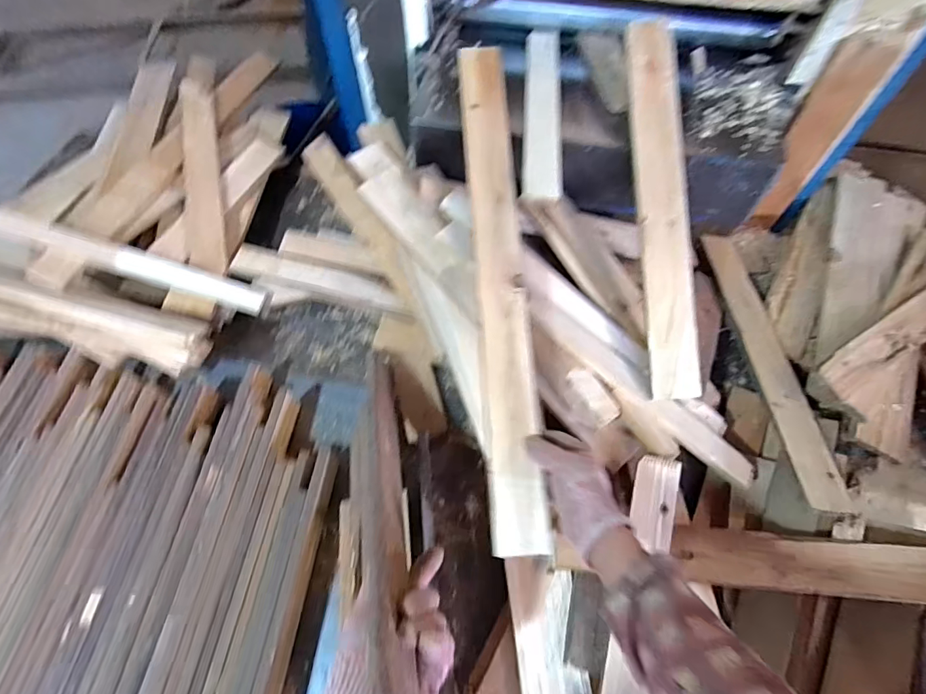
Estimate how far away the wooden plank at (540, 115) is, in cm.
67.8
